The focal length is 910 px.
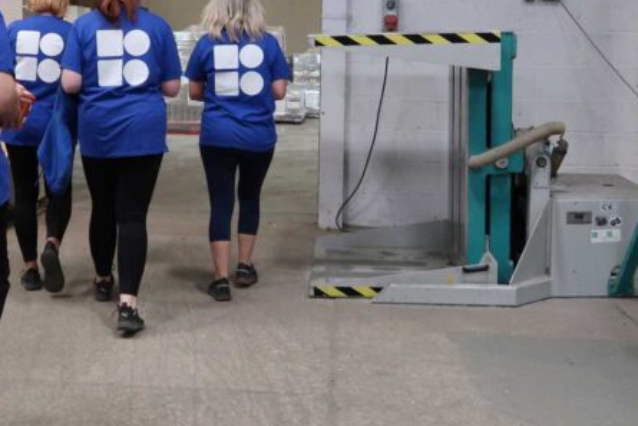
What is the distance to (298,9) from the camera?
569 inches

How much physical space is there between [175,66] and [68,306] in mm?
1252

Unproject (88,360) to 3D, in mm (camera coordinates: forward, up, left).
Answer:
(3542, -577, 903)

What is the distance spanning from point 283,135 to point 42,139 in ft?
23.8

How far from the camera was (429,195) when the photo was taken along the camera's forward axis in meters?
6.17

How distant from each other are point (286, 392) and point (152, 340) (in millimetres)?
755

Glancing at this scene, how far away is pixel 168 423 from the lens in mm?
3025

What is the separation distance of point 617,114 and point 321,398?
3598mm

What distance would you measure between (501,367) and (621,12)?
124 inches

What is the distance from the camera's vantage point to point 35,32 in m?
4.31

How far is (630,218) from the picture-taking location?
4.78 metres

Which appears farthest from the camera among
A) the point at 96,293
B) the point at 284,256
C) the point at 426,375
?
the point at 284,256

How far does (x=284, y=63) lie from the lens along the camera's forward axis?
4.34m

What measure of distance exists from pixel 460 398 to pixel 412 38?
1804mm

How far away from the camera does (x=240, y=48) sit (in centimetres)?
422

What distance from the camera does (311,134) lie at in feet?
39.0

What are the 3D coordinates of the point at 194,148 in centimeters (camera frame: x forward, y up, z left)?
(1044, 75, 144)

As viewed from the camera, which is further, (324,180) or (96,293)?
(324,180)

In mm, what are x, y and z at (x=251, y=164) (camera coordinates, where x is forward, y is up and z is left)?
(4355, 234, 325)

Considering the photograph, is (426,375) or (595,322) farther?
(595,322)

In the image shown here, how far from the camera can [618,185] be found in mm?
5137

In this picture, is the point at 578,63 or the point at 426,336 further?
the point at 578,63

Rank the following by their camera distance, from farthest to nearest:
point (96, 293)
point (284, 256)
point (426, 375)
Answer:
point (284, 256) > point (96, 293) > point (426, 375)
